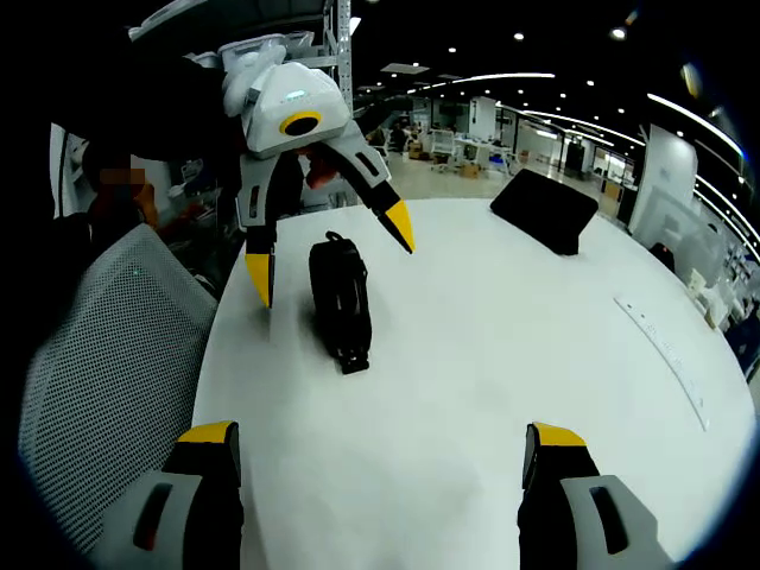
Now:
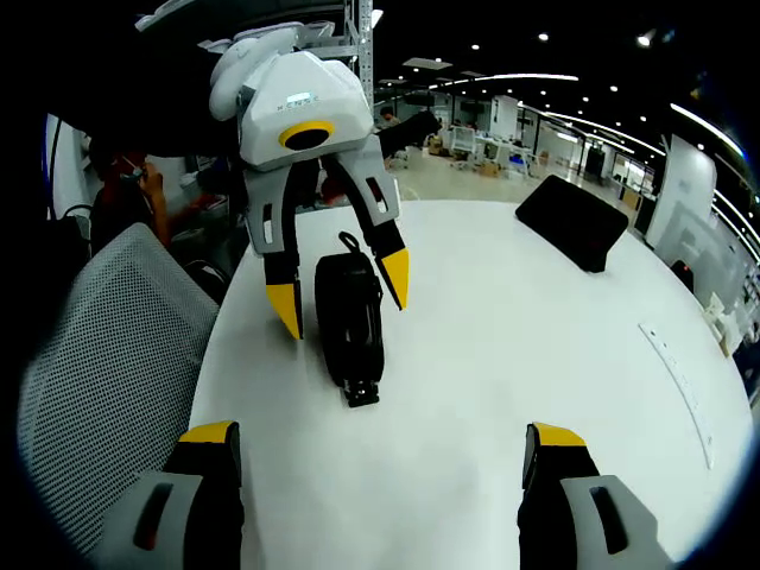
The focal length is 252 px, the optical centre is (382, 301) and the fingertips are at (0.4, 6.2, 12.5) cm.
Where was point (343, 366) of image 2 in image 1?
[335, 334]
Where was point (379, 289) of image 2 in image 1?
[363, 267]
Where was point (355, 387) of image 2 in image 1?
[347, 355]
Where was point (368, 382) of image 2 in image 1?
[359, 350]
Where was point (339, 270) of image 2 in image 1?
[330, 251]
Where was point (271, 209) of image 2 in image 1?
[258, 190]
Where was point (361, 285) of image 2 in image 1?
[349, 263]
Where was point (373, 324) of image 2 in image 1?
[360, 297]
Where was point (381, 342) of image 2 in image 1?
[368, 313]
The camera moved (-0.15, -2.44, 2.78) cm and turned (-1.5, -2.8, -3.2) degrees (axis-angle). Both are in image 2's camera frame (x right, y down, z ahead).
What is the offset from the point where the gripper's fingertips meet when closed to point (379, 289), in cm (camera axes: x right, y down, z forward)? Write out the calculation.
Same point in image 1: (363, 267)
Lens distortion: small
Corrected for the turn = (363, 267) rotated by (1.5, 2.8, 3.2) degrees = (377, 260)
Shift in y = 260 − 289 = -29 px
Pixels from centre = 260 − 301 = -41 px
Depth = (focal length × move down − pixels from centre × move ahead) / shift = (252 × (-2.44) − (-41) × 2.78) / (-29) = (-614.88 − (-113.98)) / (-29) = -500.9 / (-29) = 17.3 cm
Right of the camera = (x − centre x) × depth / focal length = (379 − 382) × 17.3 / 252 = -0.2 cm
Down from the camera = (y − centre y) × depth / focal length = (289 − 301) × 17.3 / 252 = -0.8 cm
Offset = (right, down, depth) − fingertips = (-0.2, -0.8, 17.3) − (0.4, 6.2, 12.5) = (-0.6, -7.0, 4.8) cm
Between the fingers? no
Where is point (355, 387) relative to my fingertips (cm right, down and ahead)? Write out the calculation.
Same point in image 1: (347, 355)
Lens distortion: small
Corrected for the turn = (347, 355) rotated by (1.5, 2.8, 3.2) degrees = (357, 346)
Shift in y = 346 − 387 = -41 px
Pixels from centre = 346 − 301 = 45 px
Depth = (focal length × move down − pixels from centre × move ahead) / shift = (252 × (-2.44) − 45 × 2.78) / (-41) = (-614.88 − 125.1) / (-41) = -739.98 / (-41) = 18.0 cm
Right of the camera ≈ -2.0 cm
Down from the camera ≈ 6.5 cm
Offset = (right, down, depth) − fingertips = (-2.0, 6.5, 18.0) − (0.4, 6.2, 12.5) = (-2.4, 0.3, 5.5) cm
Between the fingers? no
